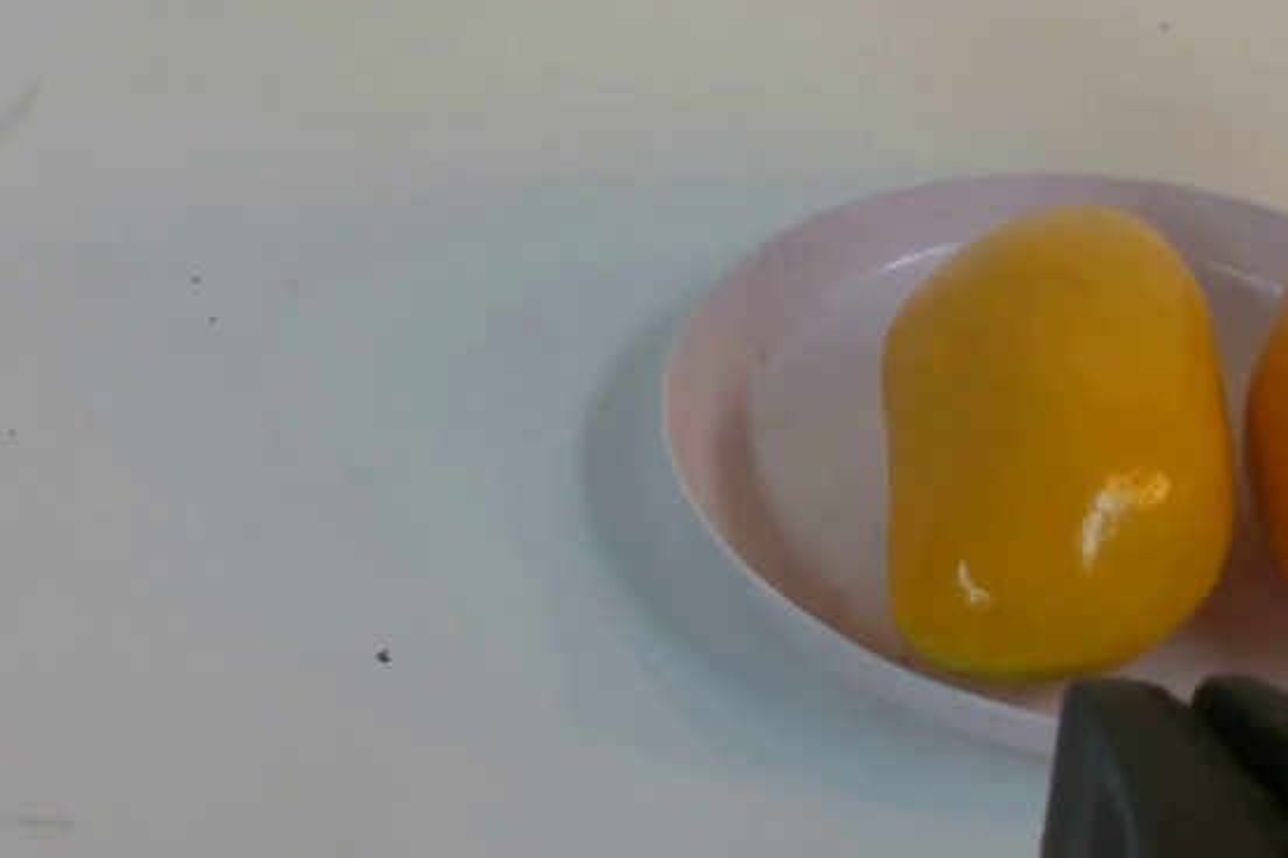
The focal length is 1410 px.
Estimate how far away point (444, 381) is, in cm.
35.6
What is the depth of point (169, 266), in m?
0.40
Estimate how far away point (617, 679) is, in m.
0.28
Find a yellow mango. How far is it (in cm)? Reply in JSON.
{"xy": [1062, 495], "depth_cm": 24.1}
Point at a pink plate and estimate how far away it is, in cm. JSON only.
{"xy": [771, 374], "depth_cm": 34.8}
